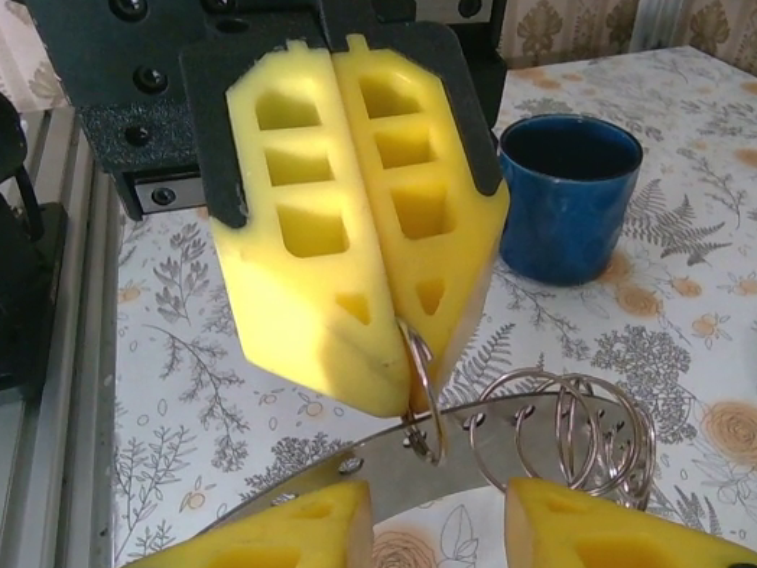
- If a wipe transition reveals the image starting from the right edge, is the gripper revealed after or before the blue mug?
[1] after [2] before
- [1] after
- If I flick the blue mug sideways toward whichever left-or-right border of the image is farthest, does it go left or right?
[1] left [2] right
- [1] left
